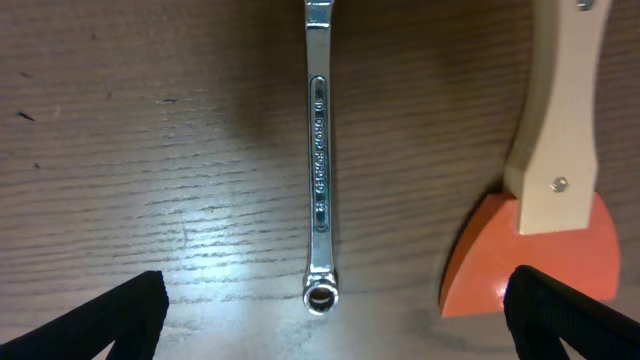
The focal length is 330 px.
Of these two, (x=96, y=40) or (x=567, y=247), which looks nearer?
(x=96, y=40)

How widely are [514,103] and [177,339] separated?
0.212 m

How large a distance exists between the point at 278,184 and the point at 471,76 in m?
0.102

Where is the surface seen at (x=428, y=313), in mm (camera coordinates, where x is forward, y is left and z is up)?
(183, -63, -77)

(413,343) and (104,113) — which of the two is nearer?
(104,113)

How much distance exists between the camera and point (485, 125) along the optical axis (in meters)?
0.153

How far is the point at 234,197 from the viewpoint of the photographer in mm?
156

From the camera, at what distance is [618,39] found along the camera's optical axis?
0.145 m

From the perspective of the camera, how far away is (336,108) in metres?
0.147

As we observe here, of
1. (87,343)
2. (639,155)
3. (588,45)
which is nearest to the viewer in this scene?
(87,343)

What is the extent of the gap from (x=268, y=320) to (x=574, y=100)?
0.181 meters

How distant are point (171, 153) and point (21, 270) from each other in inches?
3.94

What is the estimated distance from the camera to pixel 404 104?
5.83 inches

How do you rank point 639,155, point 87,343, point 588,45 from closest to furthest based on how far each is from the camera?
point 87,343, point 588,45, point 639,155

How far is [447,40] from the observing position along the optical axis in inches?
5.55

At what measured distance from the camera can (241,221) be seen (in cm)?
16.0

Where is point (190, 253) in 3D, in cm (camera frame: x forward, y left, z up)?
(16.4, 6.4, -3.8)

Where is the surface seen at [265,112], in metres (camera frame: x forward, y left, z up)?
(0.145, 0.023, 0.030)

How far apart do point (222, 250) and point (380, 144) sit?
0.095 m

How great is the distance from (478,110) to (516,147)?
0.087ft

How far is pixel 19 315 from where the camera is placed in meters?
0.168

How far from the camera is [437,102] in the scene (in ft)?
0.488

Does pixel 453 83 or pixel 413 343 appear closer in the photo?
pixel 453 83
